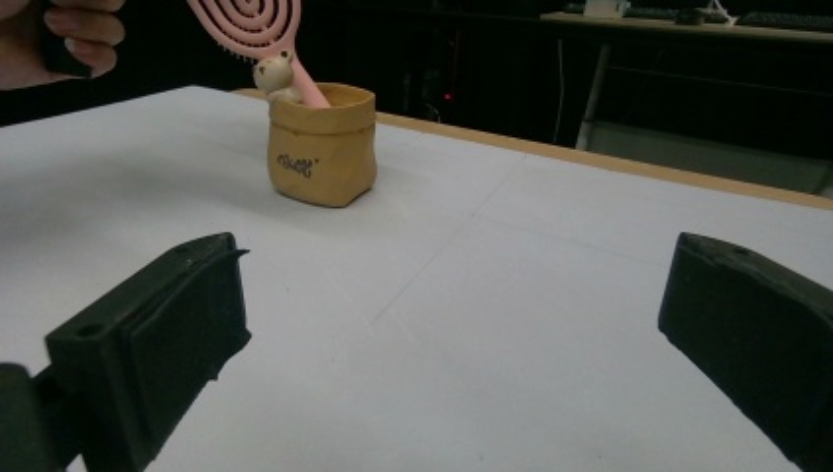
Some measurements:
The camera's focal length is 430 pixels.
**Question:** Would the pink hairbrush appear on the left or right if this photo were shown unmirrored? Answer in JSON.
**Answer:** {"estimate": "left"}

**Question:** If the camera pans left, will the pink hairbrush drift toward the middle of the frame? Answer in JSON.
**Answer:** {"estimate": "yes"}

